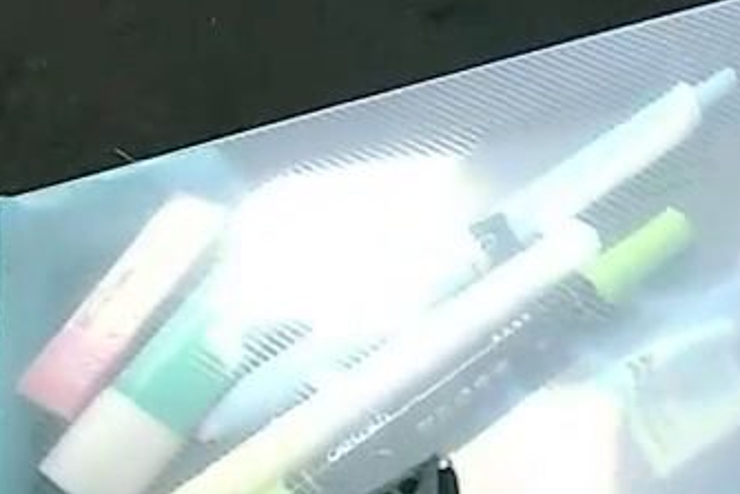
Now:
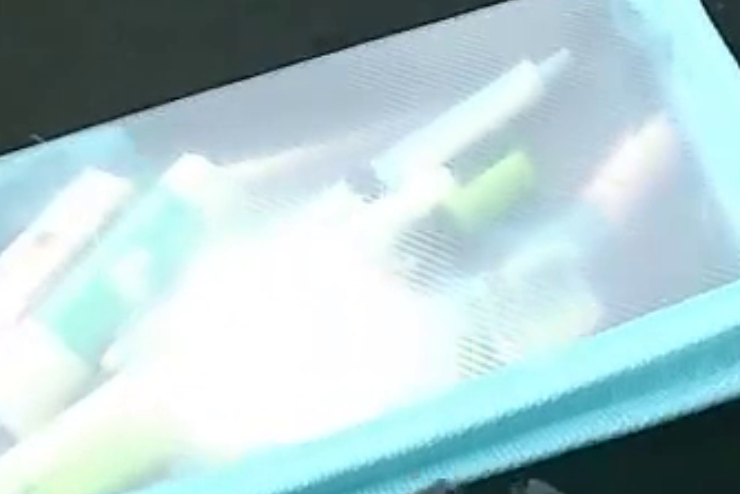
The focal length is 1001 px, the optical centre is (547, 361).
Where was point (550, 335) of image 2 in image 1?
[702, 436]
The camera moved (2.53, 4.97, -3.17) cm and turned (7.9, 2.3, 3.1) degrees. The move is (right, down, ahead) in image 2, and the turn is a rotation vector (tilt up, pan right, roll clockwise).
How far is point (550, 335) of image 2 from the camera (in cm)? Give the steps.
Match in image 1: (702, 436)
Lens distortion: small
With the camera's turn undone = (702, 436) rotated by (-7.9, -2.3, -3.1) degrees = (671, 569)
Parallax in y = 569 − 335 = 234 px
Pixels from centre = 569 − 361 = 208 px
Depth = (focal length × move down − pixels from centre × move ahead) / parallax = (1001 × 4.97 − 208 × (-3.17)) / 234 = (4974.97 − (-659.36)) / 234 = 5634.33 / 234 = 24.1 cm
